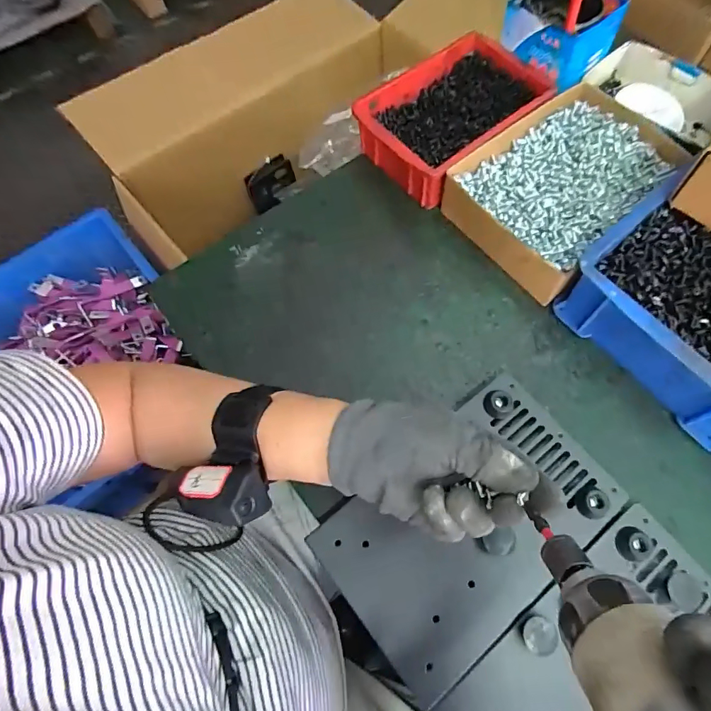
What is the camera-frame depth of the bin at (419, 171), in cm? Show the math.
Opposite edges: (377, 167), (503, 48)
Real size across the view: about 19.6 cm
Size in pixels = sqrt((503 - 377)^2 + (167 - 48)^2) = 173 px
Focal length: about 440 px
Distance from the camera = focal length * real size / size in pixels = 440 * 19.6 / 173 = 49.8 cm
